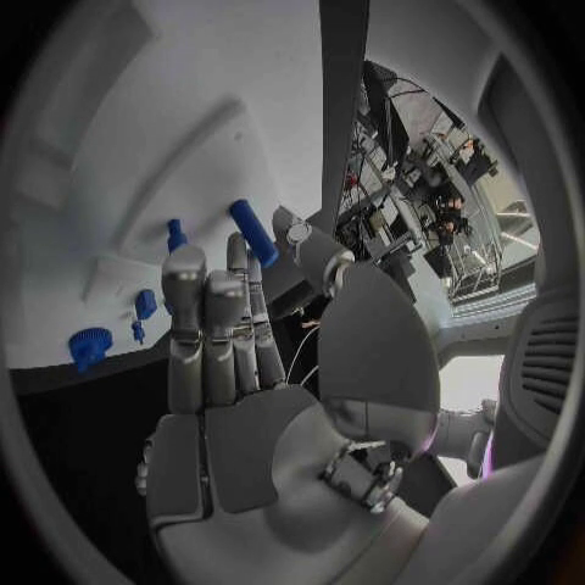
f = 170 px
[request] For this image, is the spot at pixel <176, 217> less than 70 mm away from the camera? (Y/N)
[reply] N.
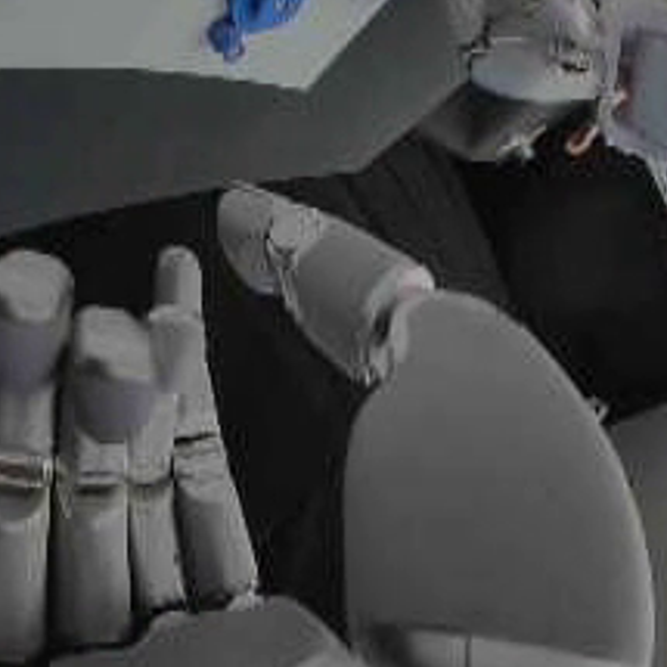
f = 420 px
[request] For this image, is the spot at pixel <144, 178> less than 260 mm away from the camera? (Y/N)
[reply] N.
